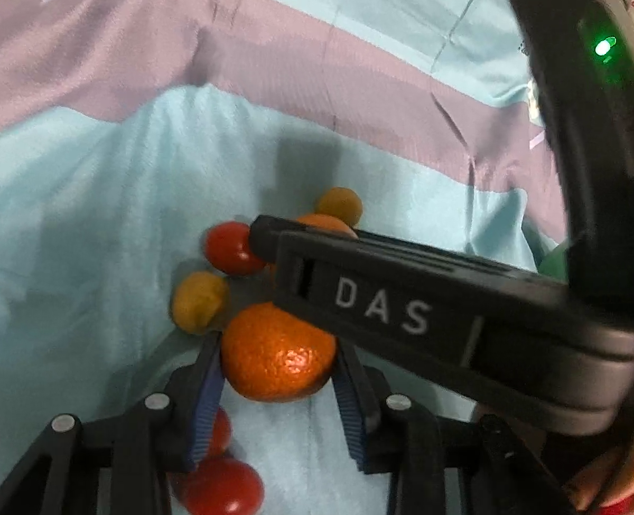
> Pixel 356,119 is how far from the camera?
It's roughly 20.6cm from the lens.
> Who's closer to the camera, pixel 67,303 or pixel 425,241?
Pretty sure it's pixel 67,303.
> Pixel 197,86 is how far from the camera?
Its depth is about 15.6cm.
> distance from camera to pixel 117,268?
It's roughly 10.1cm from the lens.
